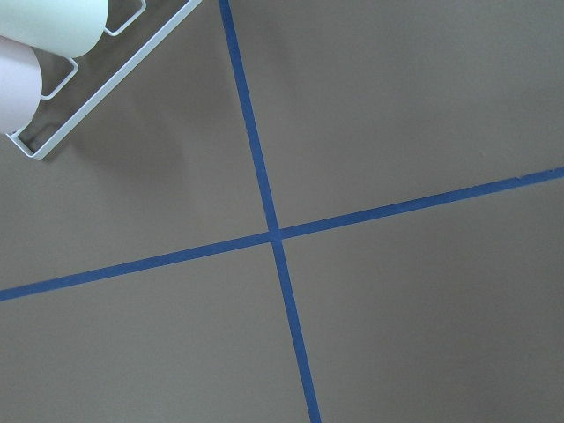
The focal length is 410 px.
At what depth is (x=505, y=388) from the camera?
1.226 feet

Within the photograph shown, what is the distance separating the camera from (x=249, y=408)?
0.378m

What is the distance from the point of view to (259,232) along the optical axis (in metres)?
0.379

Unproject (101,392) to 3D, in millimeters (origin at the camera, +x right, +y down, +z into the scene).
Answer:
(-168, 166, 380)

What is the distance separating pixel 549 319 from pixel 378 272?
162 millimetres

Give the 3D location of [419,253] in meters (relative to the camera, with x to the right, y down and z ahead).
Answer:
(0.125, 0.036, 0.377)

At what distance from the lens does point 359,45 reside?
38.0 centimetres

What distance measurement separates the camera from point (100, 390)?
1.247 feet

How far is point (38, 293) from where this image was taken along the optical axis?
38.2cm

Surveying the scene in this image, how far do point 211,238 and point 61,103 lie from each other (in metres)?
0.188

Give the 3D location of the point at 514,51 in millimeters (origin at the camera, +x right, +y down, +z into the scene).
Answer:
(214, -150, 377)

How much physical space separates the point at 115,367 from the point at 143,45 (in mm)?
300

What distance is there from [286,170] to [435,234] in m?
0.149

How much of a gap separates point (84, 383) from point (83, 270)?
0.347ft

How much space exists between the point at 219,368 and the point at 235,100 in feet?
0.815

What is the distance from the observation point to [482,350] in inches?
14.74

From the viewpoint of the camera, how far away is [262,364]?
37.8 cm

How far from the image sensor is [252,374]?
378 millimetres
